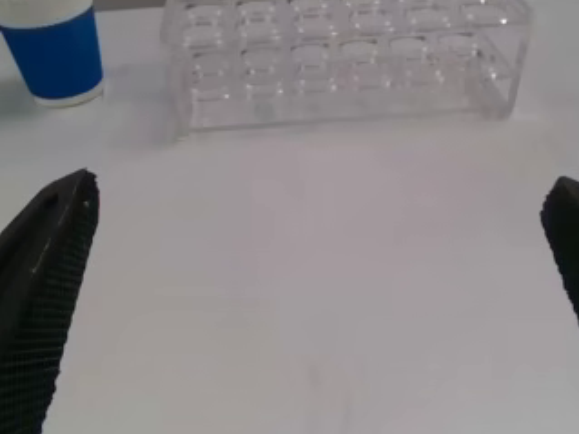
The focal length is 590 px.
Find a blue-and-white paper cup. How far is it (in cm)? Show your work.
Pixel: (44, 19)
Endpoints: (7, 39), (95, 28)
Size in pixels = sqrt((95 - 7)**2 + (39 - 28)**2) = 89 px
Real size ~ 6.2 cm
Depth = focal length * real size / size in pixels = 590 * 6.2 / 89 = 41.1 cm
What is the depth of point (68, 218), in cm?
10.3
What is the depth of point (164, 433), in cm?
24.5
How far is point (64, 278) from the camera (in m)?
0.10
